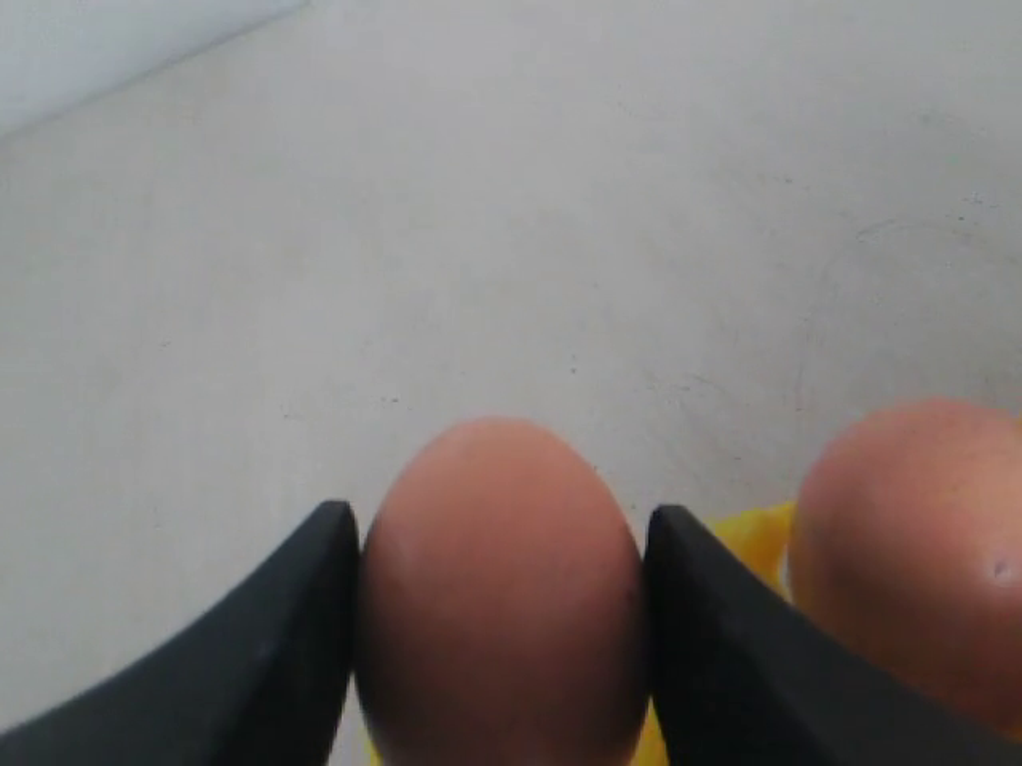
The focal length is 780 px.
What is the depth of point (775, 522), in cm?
13.3
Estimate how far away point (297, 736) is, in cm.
8.8
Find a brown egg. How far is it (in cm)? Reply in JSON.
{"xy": [502, 650], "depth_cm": 9.0}
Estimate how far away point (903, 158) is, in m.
0.266
